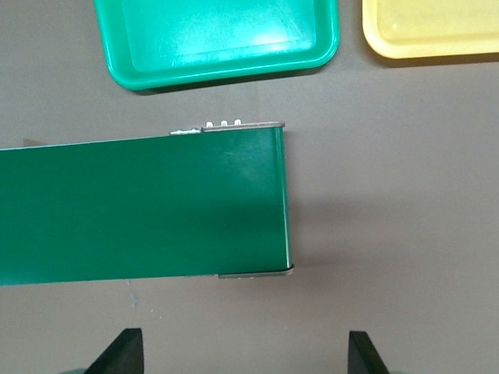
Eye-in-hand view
Operator: Which vertical line of a 3x3 composition grid lies closer to the yellow tray located at (406, 25): right or left?
Robot: right
Operator: Would the part of the yellow tray located at (406, 25) survive a crop that discards the left half of the image?
Robot: yes
Operator: After a pan to centre the green tray located at (164, 39) that goes twice as far as needed, on which side of centre does the green tray located at (164, 39) end up, right or left?
Robot: right
Operator: If the photo were rotated a quarter turn counterclockwise, would the green tray located at (164, 39) end up nearer the bottom or top?
Robot: bottom
